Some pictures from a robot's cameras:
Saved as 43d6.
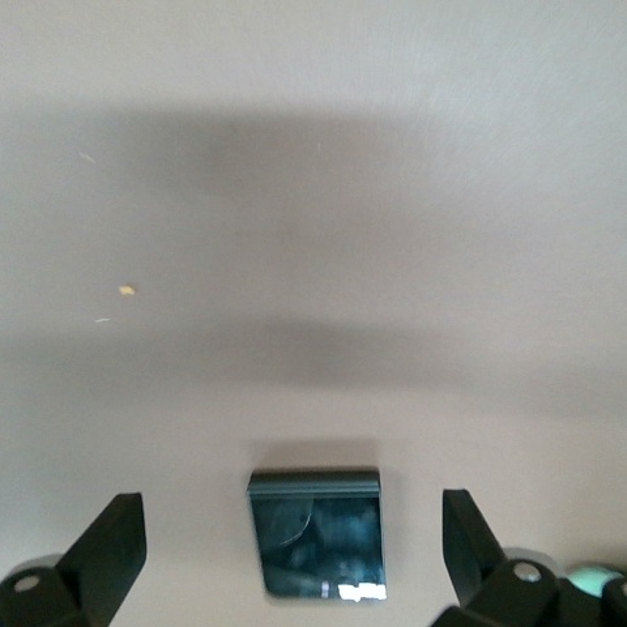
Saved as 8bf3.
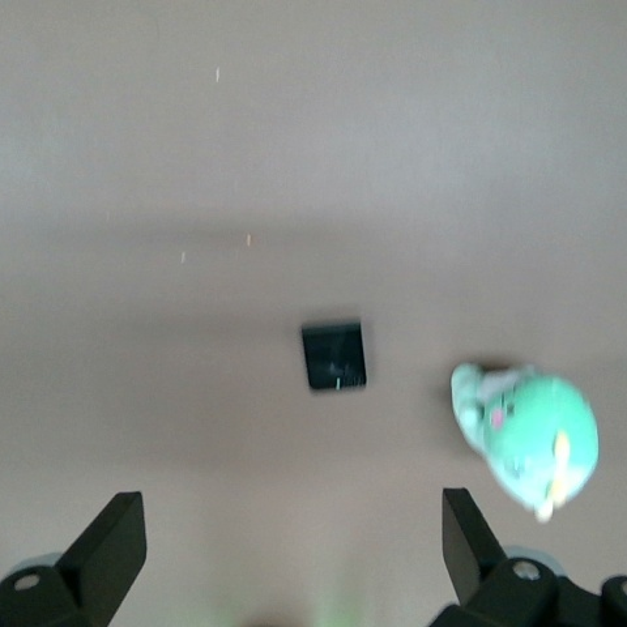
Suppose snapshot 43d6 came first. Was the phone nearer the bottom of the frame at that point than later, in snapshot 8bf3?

Yes.

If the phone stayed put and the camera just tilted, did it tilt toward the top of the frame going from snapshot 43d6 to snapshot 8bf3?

No.

